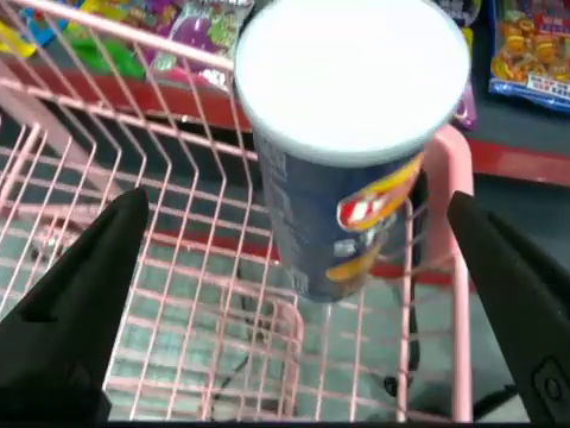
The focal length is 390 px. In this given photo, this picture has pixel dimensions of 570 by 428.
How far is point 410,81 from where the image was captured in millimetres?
118

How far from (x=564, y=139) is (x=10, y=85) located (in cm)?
62.4

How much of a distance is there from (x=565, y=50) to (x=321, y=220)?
563mm

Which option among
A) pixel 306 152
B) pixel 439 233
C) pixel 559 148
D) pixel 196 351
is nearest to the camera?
pixel 306 152

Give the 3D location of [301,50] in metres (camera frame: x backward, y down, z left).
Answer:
(-0.123, -0.052, -0.005)

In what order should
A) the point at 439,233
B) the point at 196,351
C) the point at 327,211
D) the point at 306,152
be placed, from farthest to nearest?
the point at 196,351 > the point at 439,233 > the point at 327,211 > the point at 306,152

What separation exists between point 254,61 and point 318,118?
2.9cm

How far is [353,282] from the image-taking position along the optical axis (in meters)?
0.236

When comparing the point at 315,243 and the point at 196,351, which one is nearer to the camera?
the point at 315,243

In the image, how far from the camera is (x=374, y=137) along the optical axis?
113mm

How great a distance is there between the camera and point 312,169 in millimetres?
121

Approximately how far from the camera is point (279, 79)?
0.120m

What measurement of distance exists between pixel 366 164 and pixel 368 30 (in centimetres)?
4.5

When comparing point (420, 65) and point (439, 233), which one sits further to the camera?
point (439, 233)

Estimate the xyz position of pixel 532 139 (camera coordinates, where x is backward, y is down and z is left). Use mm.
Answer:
(-503, -95, -318)

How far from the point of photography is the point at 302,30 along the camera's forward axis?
0.125m

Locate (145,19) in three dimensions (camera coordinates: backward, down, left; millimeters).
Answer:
(-494, -250, 179)

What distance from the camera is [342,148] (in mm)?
112

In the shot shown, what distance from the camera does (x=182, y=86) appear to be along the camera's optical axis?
46.2 cm

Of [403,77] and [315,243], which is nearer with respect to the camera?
[403,77]

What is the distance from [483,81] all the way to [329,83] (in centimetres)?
49.1

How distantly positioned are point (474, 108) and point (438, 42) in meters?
0.427

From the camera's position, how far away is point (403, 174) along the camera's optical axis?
132mm
